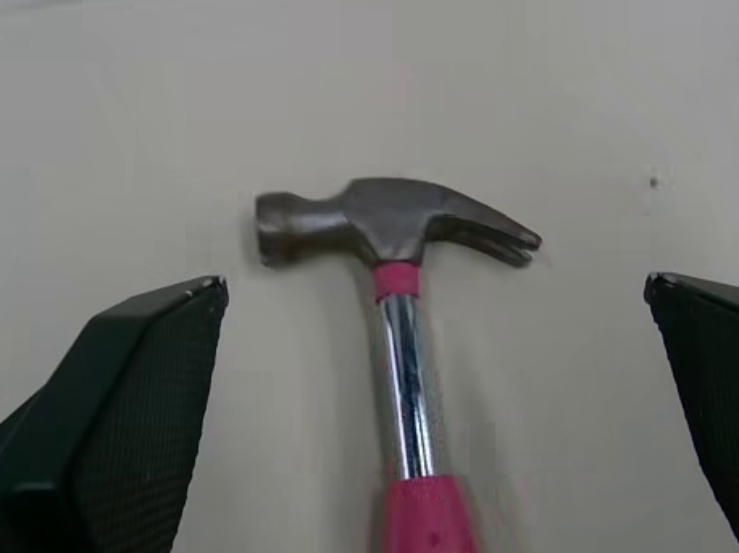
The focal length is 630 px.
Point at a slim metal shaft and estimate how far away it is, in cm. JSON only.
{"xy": [415, 439], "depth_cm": 13.9}
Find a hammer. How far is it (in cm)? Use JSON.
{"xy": [383, 221], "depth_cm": 16.4}
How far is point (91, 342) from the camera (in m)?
0.070
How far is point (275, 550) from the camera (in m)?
0.134
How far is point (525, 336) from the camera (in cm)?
15.8
